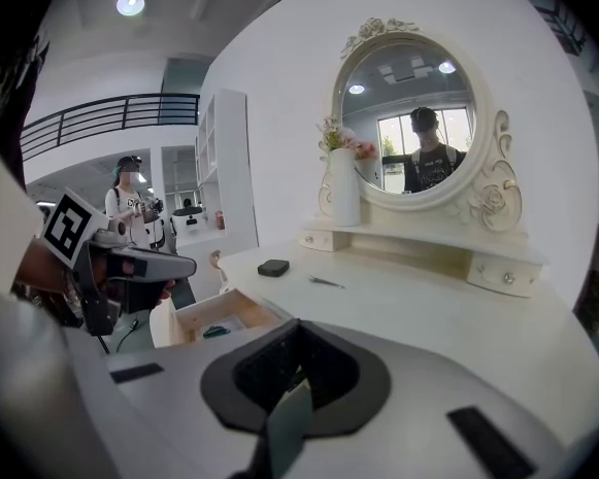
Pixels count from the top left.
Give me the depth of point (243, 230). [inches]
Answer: 46.5 in.
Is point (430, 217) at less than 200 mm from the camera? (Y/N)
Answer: N.
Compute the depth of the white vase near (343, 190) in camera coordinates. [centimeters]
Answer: 45.6 cm.
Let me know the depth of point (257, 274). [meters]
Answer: 0.402 m.
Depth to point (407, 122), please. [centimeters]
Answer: 35.6 cm.
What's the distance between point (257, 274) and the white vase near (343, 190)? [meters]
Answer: 0.353 m.
